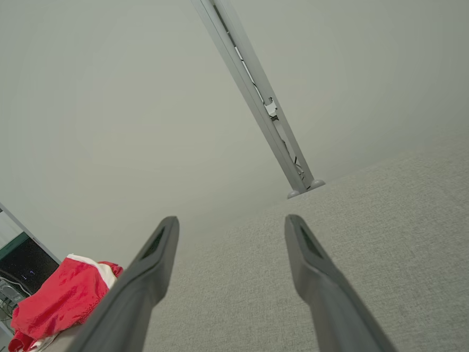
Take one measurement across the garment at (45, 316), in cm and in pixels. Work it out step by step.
True size ≈ 23.5 cm
Endpoints: (10, 351), (104, 261)
Size in pixels = √((104 - 10)² + (351 - 261)²) = 130 px
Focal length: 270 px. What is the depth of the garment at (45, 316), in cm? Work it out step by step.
Distance = focal length · true size / size in pixels = 270 · 23.5 / 130 = 48.8 cm
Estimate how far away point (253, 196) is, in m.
0.78
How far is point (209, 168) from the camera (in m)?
0.76
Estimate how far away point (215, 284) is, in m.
0.35
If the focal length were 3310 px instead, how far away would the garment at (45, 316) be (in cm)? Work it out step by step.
Distance = focal length · true size / size in pixels = 3310 · 23.5 / 130 = 598.3 cm
